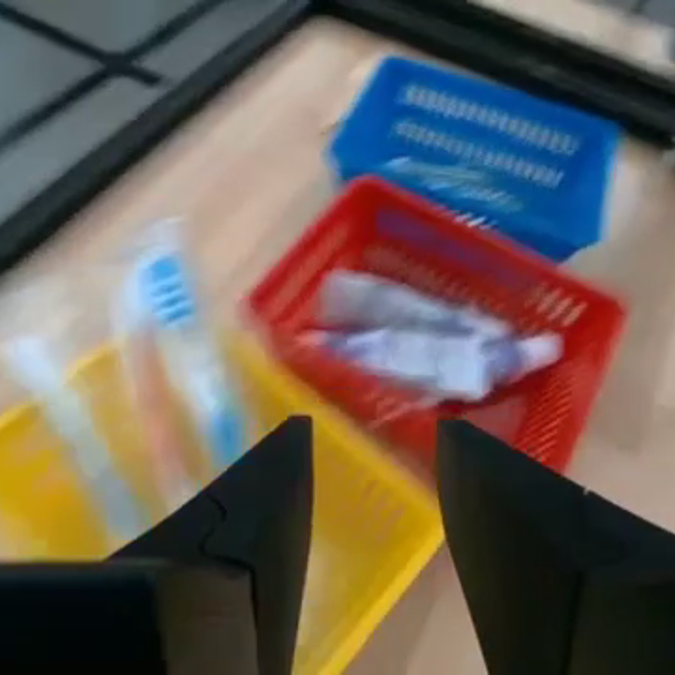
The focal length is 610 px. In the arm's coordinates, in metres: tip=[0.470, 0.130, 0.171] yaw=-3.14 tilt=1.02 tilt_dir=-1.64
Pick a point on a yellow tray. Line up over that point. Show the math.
Yellow tray: pixel (364, 546)
Spot straight below the gripper: (297, 652)
Error right in the image ≈ 0.025 m
Error up in the image ≈ 0.037 m
Image right, in the arm's axes = (cos(yaw), sin(yaw)) = (cos(-3.14), sin(-3.14)) = (-1.000, -0.002)
Image up, in the arm's axes = (-sin(yaw), cos(yaw)) = (0.002, -1.000)
Move = error right * image right + error up * image up = 0.025 * (-1.000, -0.002) + 0.037 * (0.002, -1.000) = (-0.025, -0.037) m
Target = tip + move = (0.470, 0.130) + (-0.025, -0.037) = (0.445, 0.093) m
Length of the move = sqrt((-0.025)^2 + (-0.037)^2) = 0.045 m
Lined up before the move (within 0.02 m)? 0.045 >= 0.02, so no
